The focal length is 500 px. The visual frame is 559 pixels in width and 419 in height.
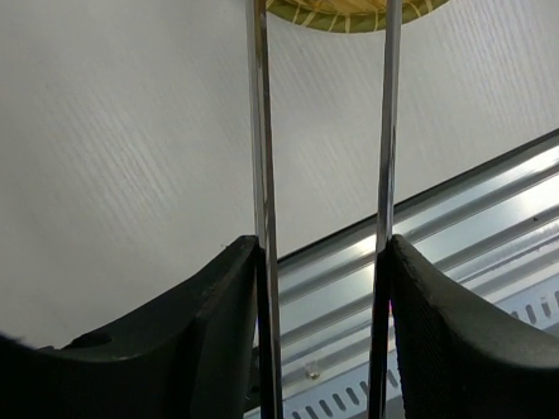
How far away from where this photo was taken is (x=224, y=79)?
283mm

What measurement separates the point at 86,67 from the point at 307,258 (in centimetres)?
17.6

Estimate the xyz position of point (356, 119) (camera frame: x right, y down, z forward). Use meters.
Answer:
(0.046, -0.054, 0.292)

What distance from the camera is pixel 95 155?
11.80 inches

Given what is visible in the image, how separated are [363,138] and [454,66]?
0.224 ft

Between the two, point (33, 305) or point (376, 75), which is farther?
point (33, 305)

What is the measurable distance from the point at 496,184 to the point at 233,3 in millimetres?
196

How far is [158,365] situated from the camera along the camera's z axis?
0.214ft

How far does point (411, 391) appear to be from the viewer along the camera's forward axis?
4.30 inches

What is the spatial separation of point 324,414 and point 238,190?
7.29 inches

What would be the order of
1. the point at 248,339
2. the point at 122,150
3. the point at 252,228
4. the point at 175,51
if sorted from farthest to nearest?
the point at 252,228
the point at 122,150
the point at 175,51
the point at 248,339

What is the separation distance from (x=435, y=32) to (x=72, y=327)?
11.78 inches

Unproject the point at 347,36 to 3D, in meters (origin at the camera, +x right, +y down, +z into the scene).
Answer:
(0.038, -0.098, 0.274)

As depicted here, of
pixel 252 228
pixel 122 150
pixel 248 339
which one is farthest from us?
pixel 252 228

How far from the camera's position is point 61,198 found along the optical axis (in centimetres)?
31.0

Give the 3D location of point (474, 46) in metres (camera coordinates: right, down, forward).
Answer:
(0.114, -0.095, 0.276)

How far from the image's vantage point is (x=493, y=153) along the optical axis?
301mm

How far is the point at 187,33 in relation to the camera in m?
0.273

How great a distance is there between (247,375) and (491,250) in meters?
0.246

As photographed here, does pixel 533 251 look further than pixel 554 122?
Yes

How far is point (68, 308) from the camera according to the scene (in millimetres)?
340

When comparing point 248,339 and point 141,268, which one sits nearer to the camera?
point 248,339

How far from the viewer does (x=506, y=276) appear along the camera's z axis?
0.332 m
